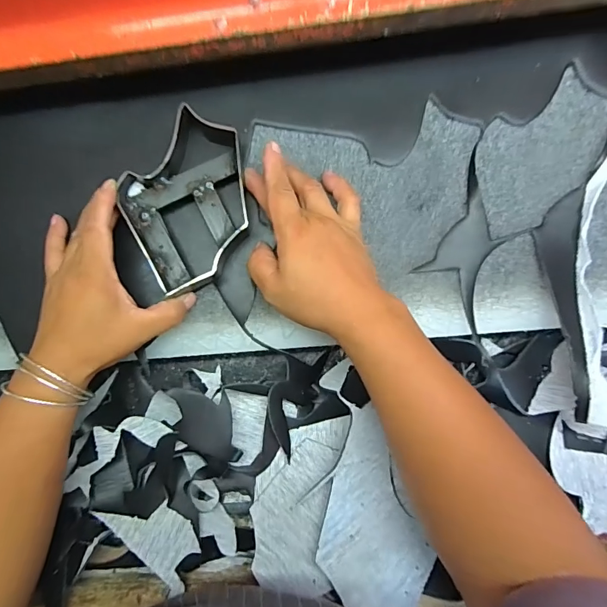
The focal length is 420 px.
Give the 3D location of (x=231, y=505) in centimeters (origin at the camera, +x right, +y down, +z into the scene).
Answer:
(-6.5, 17.9, 36.5)

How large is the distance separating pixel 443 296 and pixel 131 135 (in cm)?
32.1

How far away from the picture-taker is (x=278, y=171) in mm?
329

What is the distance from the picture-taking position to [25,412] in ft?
0.94

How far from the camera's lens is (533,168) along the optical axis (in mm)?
379

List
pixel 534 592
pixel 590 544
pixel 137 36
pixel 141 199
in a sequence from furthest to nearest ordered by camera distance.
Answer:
pixel 141 199, pixel 137 36, pixel 590 544, pixel 534 592

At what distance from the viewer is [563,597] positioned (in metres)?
0.24

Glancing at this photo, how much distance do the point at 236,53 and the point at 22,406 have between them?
30.9 cm

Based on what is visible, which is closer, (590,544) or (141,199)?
(590,544)

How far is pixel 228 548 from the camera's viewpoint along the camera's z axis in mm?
352

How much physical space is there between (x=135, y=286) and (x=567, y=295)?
36.0 centimetres

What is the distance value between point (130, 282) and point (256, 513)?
0.22 metres

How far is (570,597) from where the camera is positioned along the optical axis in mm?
239

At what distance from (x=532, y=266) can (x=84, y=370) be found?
1.213 feet

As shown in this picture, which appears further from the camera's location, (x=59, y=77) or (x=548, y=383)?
(x=548, y=383)

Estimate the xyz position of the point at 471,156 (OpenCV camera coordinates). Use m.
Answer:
(0.137, -0.121, 0.375)

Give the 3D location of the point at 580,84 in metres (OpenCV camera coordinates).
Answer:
(0.225, -0.180, 0.382)

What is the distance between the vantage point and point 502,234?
37.3cm

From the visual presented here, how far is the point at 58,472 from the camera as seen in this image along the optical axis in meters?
0.30

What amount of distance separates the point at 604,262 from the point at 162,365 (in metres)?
0.39

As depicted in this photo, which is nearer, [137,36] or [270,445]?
[137,36]

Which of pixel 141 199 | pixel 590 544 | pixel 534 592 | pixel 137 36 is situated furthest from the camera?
pixel 141 199

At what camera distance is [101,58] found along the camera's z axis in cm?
31.4
